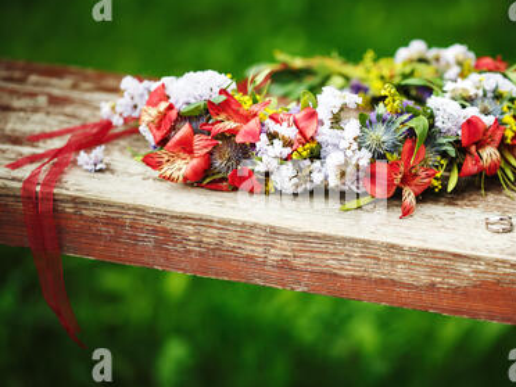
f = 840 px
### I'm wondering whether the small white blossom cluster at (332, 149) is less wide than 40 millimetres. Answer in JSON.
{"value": false}

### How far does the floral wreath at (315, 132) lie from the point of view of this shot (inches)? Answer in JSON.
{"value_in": 25.0}

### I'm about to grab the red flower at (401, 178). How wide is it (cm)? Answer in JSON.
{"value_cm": 4.8}

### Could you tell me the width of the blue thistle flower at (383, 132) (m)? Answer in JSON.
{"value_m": 0.036}

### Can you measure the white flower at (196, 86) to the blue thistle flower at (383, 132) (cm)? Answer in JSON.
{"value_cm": 15.3}

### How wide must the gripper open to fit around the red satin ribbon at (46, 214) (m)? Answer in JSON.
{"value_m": 0.022}

